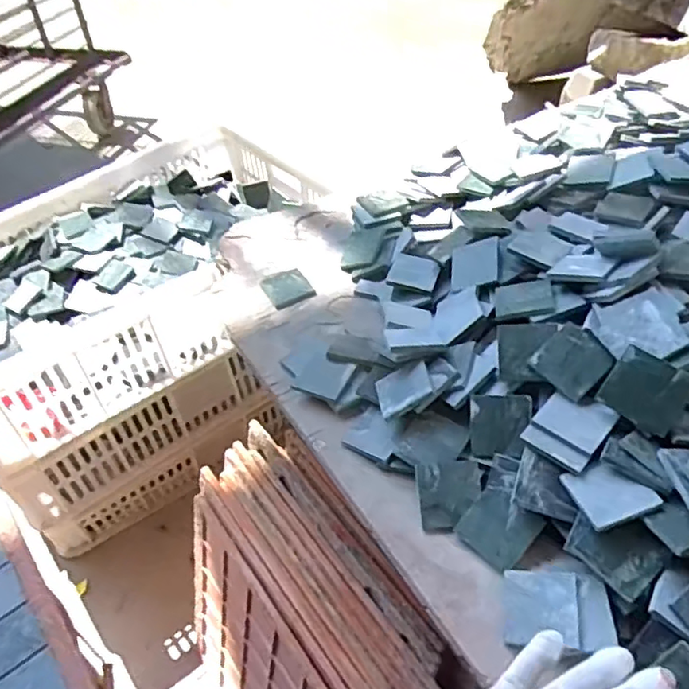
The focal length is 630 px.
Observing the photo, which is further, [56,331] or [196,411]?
[196,411]

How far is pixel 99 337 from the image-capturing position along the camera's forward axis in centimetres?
75.7

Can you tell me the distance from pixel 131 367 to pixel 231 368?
17.6 centimetres

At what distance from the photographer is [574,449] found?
464mm

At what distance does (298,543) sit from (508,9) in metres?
1.352

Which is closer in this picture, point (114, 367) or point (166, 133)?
point (114, 367)

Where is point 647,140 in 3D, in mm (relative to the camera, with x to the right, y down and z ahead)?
(365, -246, 756)

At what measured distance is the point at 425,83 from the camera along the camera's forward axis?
7.072 feet

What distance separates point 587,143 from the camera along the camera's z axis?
2.496ft

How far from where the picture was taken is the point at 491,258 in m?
0.595

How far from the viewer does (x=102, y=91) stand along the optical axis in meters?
1.601

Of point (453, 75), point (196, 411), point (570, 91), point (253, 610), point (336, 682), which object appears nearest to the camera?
point (336, 682)

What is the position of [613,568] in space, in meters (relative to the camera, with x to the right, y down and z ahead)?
(0.182, 0.151, 0.424)

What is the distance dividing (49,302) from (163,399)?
194 mm

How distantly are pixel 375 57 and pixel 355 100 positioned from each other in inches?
6.81

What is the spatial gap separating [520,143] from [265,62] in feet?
5.011

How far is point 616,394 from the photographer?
0.468m

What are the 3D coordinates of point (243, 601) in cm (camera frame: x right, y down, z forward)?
(-10.9, 27.7, 67.7)

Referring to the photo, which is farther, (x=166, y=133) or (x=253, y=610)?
(x=166, y=133)

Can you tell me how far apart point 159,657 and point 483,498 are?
645 millimetres

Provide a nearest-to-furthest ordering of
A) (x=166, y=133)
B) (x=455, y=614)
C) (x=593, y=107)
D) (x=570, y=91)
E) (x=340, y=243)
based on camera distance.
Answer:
(x=455, y=614) → (x=340, y=243) → (x=593, y=107) → (x=570, y=91) → (x=166, y=133)

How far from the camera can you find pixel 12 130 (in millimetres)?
1324

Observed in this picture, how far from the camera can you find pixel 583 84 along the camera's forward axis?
1345mm
